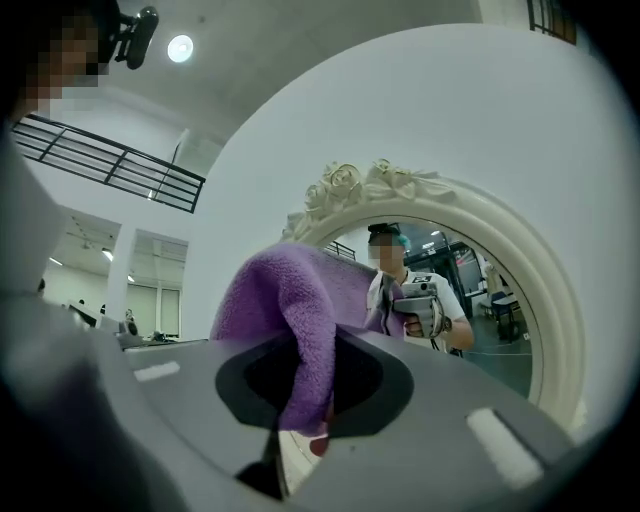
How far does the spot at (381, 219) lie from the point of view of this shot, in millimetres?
215
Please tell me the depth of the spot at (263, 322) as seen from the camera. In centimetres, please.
9.2
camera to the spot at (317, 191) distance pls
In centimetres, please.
23.0
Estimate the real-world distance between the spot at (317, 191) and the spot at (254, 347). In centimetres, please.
22.1
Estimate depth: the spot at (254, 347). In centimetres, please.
6.5
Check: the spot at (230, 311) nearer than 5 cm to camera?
nope
